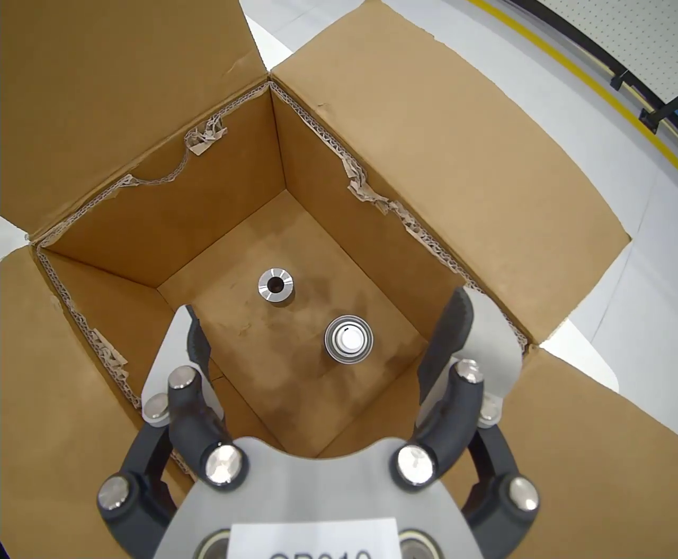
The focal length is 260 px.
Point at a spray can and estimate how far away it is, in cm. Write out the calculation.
Position in the image: (347, 341)
Edge pixels: (323, 339), (373, 339)
Span in pixels = 373 - 323 = 50 px
Physical span ≈ 4.4 cm
Depth = focal length × physical span / span in pixels = 260 × 4.4 / 50 = 22.9 cm
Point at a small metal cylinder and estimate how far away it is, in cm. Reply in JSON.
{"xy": [275, 286], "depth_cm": 29.5}
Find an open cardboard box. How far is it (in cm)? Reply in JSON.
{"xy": [451, 174], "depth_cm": 18.9}
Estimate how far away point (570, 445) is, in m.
0.137
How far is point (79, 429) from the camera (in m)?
0.153
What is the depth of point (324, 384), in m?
0.308
